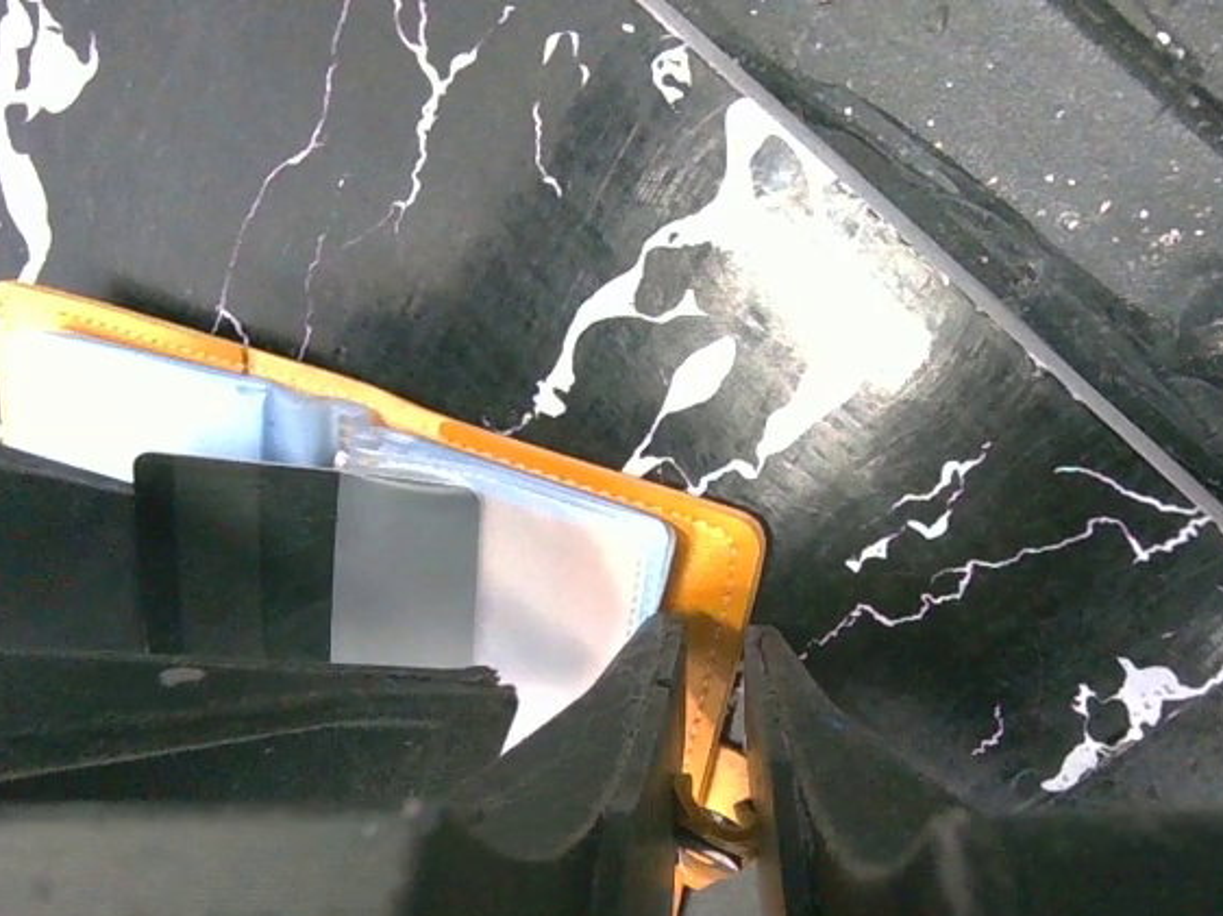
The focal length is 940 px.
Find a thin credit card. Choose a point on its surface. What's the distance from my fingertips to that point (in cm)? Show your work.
Where the fingertips would meet: at (712, 643), depth ~ 14.9 cm
Thin credit card: at (305, 564), depth ~ 15.3 cm
Ahead = object depth - fingertip depth = 15.3 - 14.9 = 0.4 cm
Right of the fingertips ~ -6.6 cm
Down from the fingertips ~ -1.2 cm
Distance = sqrt(ahead**2 + right**2 + down**2) = sqrt(0.4**2 + (-6.6)**2 + (-1.2)**2) = 6.7 cm
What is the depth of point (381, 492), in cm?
14.8
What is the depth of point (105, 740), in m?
0.09
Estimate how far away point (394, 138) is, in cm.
15.1
